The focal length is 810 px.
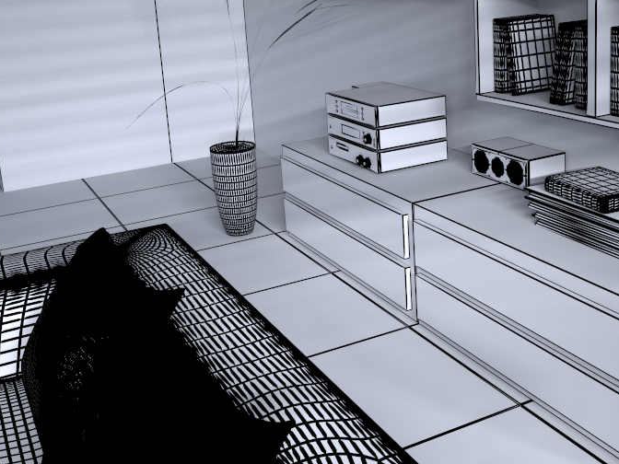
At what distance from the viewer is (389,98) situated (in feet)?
10.5

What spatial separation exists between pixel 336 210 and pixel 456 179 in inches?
21.3

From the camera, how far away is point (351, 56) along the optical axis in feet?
13.6

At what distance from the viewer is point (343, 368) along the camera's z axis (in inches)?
106

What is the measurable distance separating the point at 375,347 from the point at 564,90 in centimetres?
106

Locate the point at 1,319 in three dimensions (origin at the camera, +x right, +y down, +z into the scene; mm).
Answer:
(-786, 220, 2143)

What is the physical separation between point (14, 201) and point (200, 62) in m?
1.47

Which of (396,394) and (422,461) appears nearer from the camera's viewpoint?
(422,461)

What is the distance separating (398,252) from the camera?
2.94 meters

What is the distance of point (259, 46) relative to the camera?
527 centimetres

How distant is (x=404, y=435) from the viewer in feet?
7.64

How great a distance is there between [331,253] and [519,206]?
100 centimetres

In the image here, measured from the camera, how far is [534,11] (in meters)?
2.79

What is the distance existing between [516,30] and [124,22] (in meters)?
3.12

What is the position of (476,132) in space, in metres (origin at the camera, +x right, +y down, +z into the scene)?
(0.69, -0.41, 3.31)

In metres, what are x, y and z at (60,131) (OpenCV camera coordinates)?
(-1.56, -0.63, 5.09)

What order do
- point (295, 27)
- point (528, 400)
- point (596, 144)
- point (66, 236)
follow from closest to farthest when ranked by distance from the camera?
point (528, 400) < point (596, 144) < point (66, 236) < point (295, 27)

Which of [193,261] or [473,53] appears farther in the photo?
[473,53]

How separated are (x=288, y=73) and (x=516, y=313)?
114 inches

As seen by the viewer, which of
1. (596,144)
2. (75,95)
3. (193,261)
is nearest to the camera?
(193,261)

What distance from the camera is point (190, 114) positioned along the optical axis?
214 inches

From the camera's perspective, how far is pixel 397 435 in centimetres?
234

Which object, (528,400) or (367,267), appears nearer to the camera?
(528,400)
